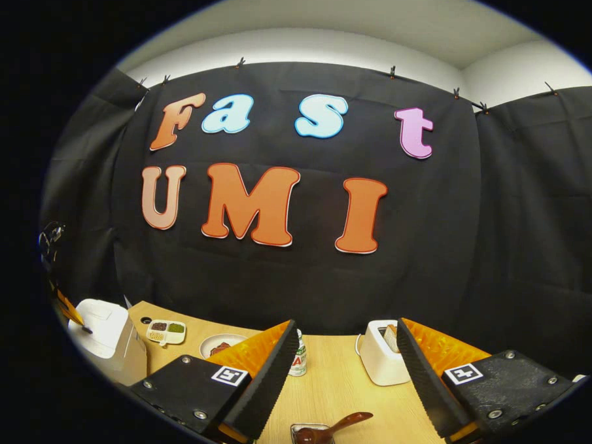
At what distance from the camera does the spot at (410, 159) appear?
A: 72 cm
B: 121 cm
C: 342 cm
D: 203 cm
A
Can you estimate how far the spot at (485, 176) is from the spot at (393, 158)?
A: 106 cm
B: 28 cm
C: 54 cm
C
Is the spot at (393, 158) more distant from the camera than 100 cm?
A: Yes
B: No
B
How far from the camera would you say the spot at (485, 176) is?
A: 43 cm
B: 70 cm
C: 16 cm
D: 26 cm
B
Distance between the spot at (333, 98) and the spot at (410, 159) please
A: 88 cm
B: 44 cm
B
